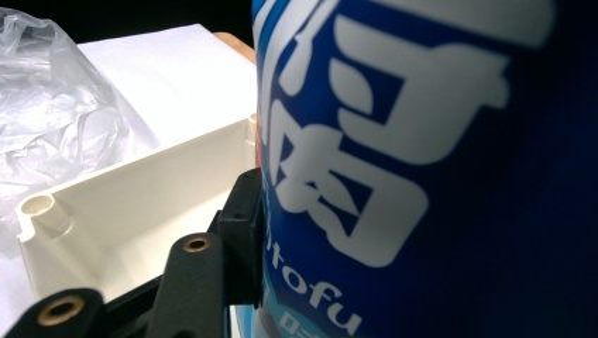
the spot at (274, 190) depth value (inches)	2.6
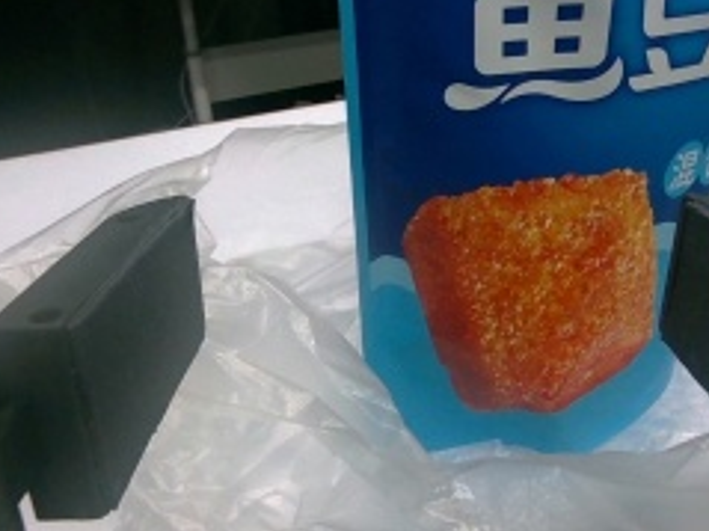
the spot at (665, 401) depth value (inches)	9.2
